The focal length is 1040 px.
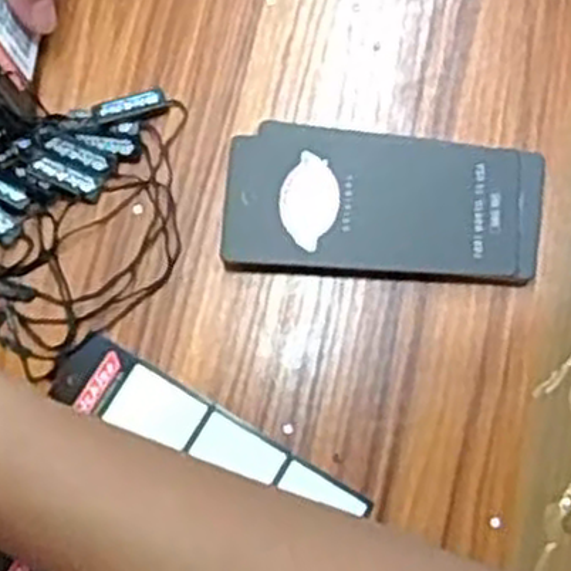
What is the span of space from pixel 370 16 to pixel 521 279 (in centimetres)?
12.3

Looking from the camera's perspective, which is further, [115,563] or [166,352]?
[166,352]

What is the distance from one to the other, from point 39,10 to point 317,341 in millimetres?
161

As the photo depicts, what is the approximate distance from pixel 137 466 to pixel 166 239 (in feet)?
0.380

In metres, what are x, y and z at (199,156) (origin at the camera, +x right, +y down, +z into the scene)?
(-0.033, -0.050, 0.401)

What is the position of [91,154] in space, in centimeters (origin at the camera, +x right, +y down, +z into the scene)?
(-7.2, -5.0, 39.6)

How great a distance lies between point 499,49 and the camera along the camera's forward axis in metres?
0.401

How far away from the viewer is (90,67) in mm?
413

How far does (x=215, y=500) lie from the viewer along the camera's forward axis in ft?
0.982

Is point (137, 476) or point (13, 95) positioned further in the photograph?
point (13, 95)

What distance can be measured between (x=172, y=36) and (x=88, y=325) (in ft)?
0.387

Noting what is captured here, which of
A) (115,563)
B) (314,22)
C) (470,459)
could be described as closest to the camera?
(115,563)

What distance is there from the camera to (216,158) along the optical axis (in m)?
0.400

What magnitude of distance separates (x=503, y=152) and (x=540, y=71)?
0.041m

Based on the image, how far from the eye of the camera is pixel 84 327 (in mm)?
390

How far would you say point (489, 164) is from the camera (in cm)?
38.3

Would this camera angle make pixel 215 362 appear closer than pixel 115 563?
No

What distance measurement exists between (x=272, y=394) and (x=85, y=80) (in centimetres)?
14.4

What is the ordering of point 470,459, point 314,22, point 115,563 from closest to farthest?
point 115,563 < point 470,459 < point 314,22

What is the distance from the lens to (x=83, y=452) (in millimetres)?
300

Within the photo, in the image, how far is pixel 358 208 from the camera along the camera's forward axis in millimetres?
383

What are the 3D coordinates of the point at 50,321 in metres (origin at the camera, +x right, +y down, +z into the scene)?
(-0.085, 0.013, 0.392)

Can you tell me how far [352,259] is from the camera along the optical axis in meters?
0.382
